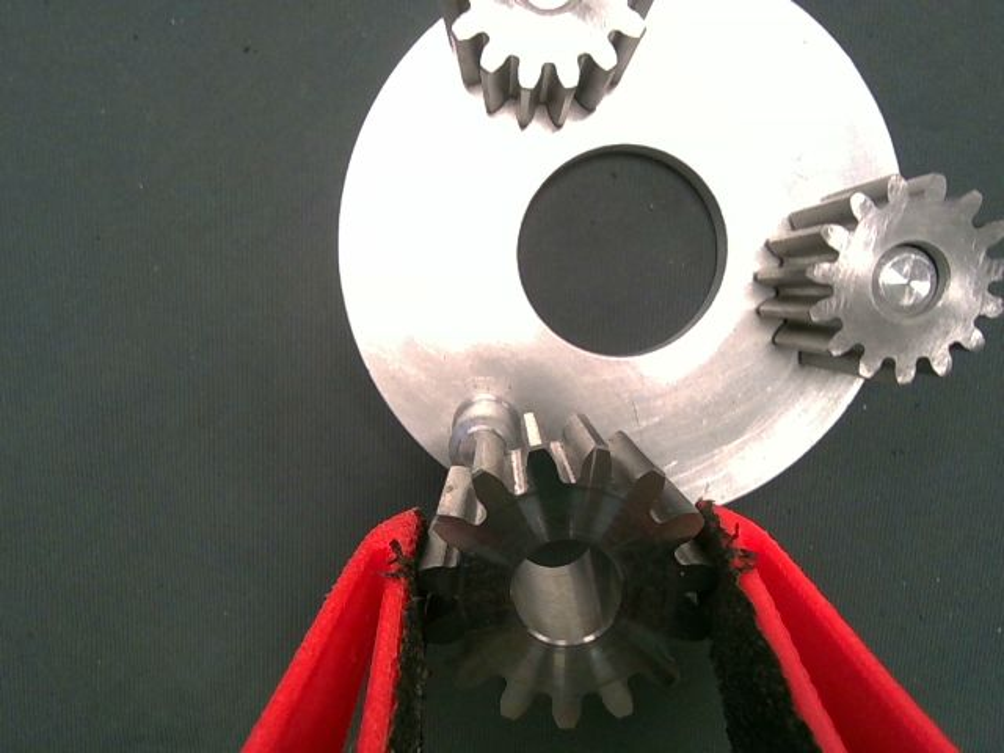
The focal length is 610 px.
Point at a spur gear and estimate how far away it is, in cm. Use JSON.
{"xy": [883, 278], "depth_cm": 12.0}
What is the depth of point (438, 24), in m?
0.139
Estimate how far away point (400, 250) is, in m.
0.147
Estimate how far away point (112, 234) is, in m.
0.154
